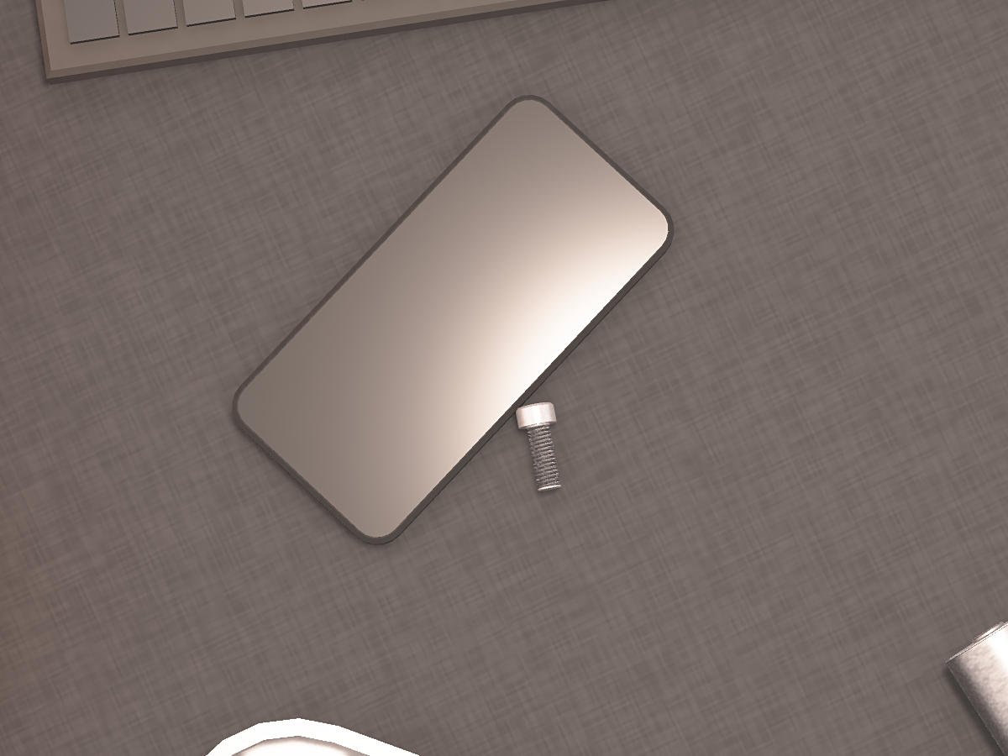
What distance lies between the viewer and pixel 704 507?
1.20m

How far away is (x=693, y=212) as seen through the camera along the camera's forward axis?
3.960 feet

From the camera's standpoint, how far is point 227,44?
1200 millimetres

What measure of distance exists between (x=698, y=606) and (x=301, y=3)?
23.3 cm

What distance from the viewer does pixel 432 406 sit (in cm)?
119.1

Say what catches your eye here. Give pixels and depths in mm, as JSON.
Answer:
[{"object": "phone", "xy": [453, 319], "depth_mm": 1195}]

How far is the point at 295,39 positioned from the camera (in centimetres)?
120.2

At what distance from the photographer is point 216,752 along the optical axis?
1172mm

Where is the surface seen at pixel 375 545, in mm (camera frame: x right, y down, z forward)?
(-41, 54, 1194)

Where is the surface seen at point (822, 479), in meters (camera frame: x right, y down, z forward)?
(0.103, 0.033, 1.196)

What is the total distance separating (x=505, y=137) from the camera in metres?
1.20

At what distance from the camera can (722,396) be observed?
3.936ft

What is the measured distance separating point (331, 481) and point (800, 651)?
160 mm

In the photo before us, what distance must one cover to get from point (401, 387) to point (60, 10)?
0.541ft

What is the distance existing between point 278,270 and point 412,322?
4.8cm
